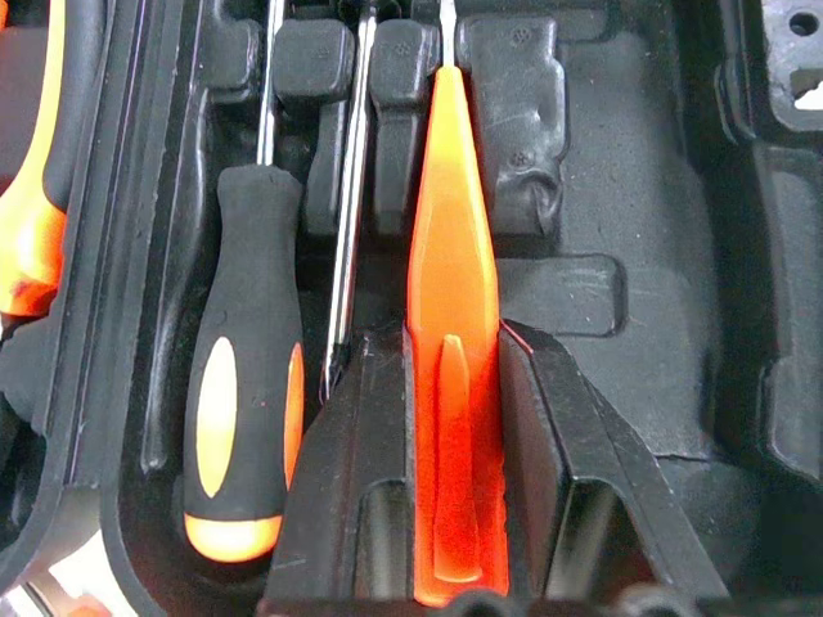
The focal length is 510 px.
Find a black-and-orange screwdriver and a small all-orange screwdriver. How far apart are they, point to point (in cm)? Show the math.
Black-and-orange screwdriver: pixel (244, 408), depth ≈ 9.9 cm
Small all-orange screwdriver: pixel (461, 546), depth ≈ 8.6 cm
Gap in the image plane ≈ 4.6 cm
Depth gap = 9.9 − 8.6 = 1.3 cm
Distance = √(gap in the image plane² + depth gap²) = √(4.6² + 1.3²) = 4.8 cm
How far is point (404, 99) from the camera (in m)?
0.11
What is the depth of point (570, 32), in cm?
12.4
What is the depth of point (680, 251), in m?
0.11
